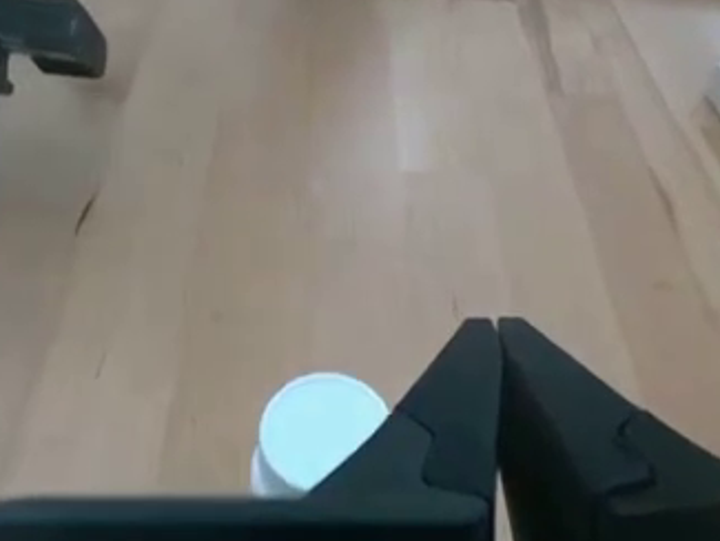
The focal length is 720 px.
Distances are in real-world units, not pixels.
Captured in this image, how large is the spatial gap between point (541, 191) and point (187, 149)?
181 millimetres

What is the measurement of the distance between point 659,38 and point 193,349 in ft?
1.28

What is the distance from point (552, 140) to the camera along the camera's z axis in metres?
0.40

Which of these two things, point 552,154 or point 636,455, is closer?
point 636,455

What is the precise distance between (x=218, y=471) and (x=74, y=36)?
17.0 centimetres

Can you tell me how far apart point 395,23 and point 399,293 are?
224 millimetres

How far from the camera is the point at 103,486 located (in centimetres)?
25.1

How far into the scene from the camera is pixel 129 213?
0.33m

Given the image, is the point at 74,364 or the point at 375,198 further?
the point at 375,198

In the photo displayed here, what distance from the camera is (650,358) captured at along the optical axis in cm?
30.4

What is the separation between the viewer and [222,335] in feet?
0.96

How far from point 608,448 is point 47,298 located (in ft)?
0.90

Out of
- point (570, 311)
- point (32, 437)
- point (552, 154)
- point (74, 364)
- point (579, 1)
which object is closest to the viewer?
point (32, 437)

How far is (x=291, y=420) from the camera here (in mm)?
195

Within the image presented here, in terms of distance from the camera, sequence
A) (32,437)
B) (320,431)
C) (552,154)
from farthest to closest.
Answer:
(552,154) → (32,437) → (320,431)

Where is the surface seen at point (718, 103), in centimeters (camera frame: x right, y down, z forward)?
(22.5, -10.5, 42.8)

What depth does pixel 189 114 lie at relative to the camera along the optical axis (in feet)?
1.25

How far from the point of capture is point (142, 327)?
0.29 m

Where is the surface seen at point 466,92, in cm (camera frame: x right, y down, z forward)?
(6.4, -10.6, 41.9)

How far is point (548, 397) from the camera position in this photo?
3.07 inches

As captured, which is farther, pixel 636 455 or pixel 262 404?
pixel 262 404

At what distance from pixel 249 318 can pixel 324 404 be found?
109 mm

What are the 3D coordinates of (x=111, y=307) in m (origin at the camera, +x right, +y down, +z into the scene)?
(-0.098, 0.014, 0.298)
